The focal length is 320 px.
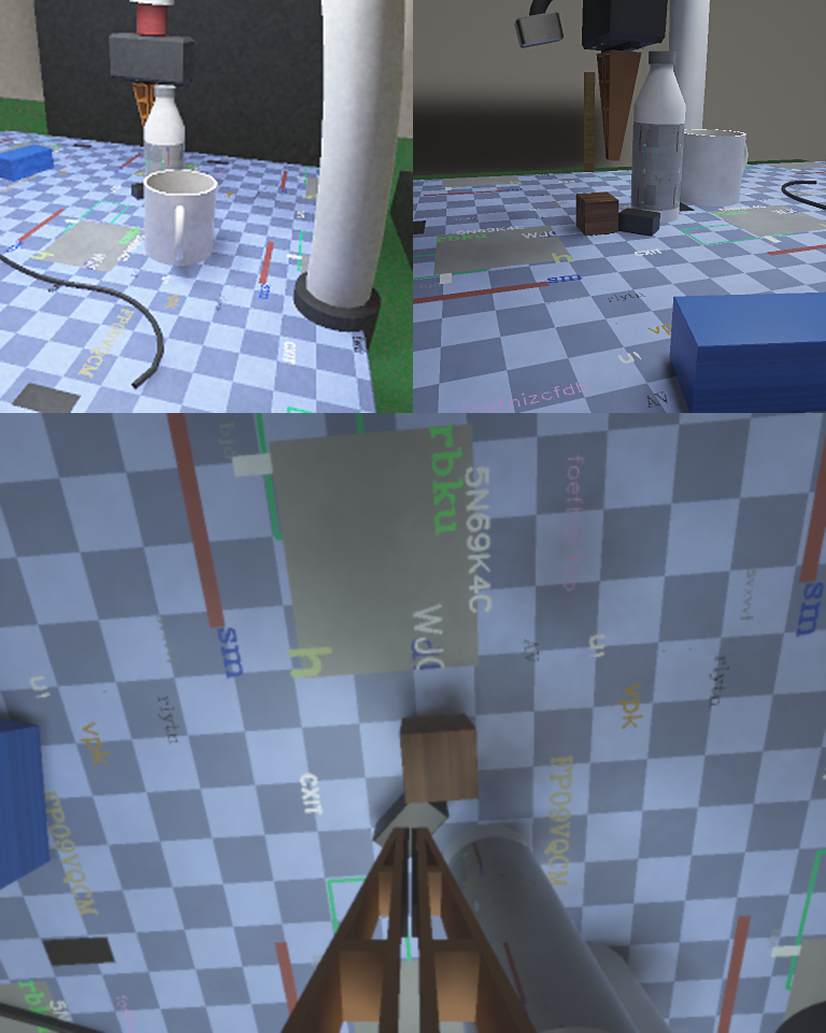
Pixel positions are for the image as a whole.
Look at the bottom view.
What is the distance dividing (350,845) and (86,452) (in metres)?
0.251

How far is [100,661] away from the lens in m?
0.182

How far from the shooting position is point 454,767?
0.156 m

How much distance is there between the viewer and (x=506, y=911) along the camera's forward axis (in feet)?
0.448

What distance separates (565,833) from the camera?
20.5 cm

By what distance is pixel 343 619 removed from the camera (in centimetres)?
17.6

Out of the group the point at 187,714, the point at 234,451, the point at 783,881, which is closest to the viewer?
the point at 234,451

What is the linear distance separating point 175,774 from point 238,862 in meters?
0.070

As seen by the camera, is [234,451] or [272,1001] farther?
[272,1001]

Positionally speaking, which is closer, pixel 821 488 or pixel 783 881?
pixel 821 488

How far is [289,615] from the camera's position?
0.176m

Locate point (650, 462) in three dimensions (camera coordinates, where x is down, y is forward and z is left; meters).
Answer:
(-0.130, 0.159, -0.119)

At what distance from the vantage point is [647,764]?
19.4 centimetres

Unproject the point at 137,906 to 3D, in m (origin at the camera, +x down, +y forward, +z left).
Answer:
(0.125, 0.218, 0.188)

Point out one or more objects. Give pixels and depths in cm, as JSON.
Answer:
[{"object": "block", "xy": [410, 819], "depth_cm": 18.0}, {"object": "bottle", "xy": [532, 935], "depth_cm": 12.4}]

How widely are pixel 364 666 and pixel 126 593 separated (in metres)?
0.134

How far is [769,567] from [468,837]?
219 millimetres

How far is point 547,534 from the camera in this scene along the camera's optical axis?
167mm
